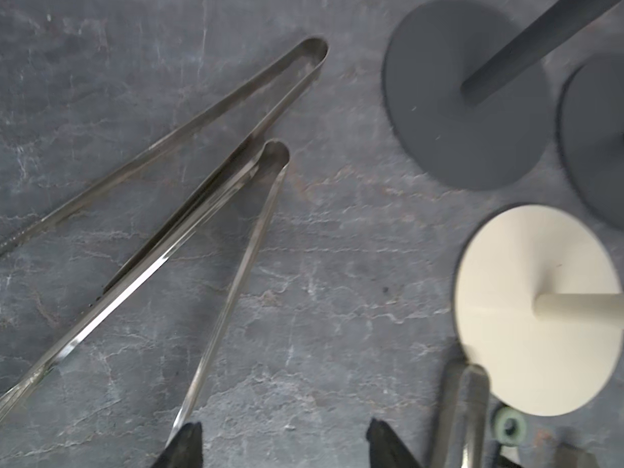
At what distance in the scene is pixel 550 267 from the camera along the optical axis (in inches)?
10.42

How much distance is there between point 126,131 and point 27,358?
5.32 inches

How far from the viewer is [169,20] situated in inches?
8.60

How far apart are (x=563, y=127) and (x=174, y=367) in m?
0.327

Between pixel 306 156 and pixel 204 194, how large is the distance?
0.236ft

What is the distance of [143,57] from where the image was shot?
0.693 ft

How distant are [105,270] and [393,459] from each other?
18.3 cm

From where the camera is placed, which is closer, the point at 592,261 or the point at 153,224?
the point at 153,224

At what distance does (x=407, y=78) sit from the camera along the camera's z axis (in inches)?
9.95

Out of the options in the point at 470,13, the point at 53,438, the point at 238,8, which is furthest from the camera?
the point at 470,13

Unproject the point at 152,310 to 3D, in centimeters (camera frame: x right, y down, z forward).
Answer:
(-9.6, 4.3, 19.5)

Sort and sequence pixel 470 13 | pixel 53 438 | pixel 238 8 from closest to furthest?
pixel 53 438 < pixel 238 8 < pixel 470 13

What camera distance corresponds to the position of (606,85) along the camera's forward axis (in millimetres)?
298

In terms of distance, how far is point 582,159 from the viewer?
11.19 inches

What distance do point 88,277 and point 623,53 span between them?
17.20 inches

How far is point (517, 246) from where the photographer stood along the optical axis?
260 millimetres

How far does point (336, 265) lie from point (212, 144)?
0.359 feet

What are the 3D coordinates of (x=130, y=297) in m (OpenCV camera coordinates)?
(-0.108, 0.035, 0.193)

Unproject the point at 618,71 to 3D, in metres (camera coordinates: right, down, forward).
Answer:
(0.249, -0.124, 0.304)

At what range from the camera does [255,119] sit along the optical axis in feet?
0.736

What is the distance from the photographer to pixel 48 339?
0.588 ft

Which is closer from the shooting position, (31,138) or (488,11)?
(31,138)
